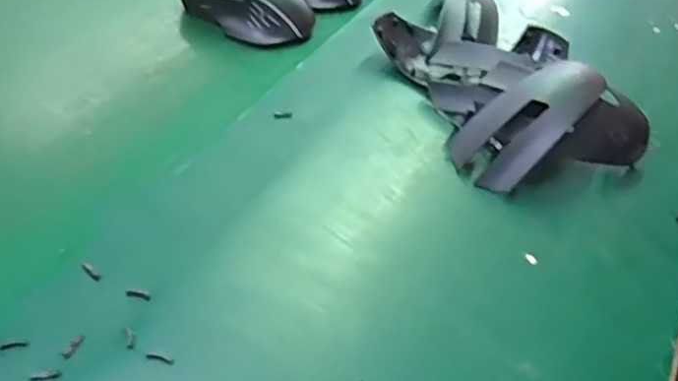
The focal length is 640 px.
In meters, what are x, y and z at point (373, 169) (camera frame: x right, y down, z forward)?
(0.022, -0.014, 0.419)

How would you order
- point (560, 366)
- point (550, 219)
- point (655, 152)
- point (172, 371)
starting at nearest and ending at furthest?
point (172, 371) → point (560, 366) → point (550, 219) → point (655, 152)

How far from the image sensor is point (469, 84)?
18.04 inches

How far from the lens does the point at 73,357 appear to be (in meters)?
0.300

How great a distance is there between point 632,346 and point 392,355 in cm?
13.1

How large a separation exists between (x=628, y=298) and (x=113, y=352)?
0.913ft

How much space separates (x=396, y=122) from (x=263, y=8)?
0.147 m

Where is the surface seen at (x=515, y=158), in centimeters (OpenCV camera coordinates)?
(11.6, -2.1, 42.7)

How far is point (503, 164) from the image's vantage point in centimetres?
43.1

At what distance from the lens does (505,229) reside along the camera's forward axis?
1.304ft

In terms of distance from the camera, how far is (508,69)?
443 mm

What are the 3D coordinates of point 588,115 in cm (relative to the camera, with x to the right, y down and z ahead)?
(16.6, -5.0, 43.0)

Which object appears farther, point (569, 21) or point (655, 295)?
point (569, 21)

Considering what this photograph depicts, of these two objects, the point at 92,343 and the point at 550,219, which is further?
the point at 550,219

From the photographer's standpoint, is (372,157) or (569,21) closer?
(372,157)

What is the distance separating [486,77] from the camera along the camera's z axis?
1.478ft

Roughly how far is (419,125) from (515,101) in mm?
68

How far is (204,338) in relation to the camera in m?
0.316

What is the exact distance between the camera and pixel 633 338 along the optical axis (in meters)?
0.352

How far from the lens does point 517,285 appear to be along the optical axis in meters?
0.368

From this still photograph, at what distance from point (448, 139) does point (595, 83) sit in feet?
0.337

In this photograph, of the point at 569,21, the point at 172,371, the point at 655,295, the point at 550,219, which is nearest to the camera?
the point at 172,371

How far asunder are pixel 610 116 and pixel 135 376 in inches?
13.17
